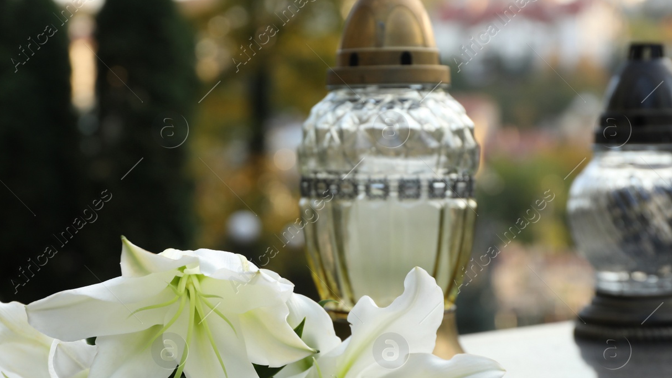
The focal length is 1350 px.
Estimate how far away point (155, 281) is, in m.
0.744
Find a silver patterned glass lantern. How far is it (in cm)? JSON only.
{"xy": [389, 160], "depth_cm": 95.8}
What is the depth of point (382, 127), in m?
0.956
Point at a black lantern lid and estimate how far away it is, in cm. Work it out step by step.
Location: (646, 102)
Edge pixels: (637, 144), (658, 43)
Span in pixels = sqrt((658 - 637)^2 + (144 - 43)^2) = 103 px
True span: about 8.4 cm
Distance = focal length * true span / span in pixels = 1350 * 8.4 / 103 = 110.1 cm
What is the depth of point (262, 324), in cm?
75.5
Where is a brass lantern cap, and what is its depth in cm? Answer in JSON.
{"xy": [387, 37], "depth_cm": 95.1}
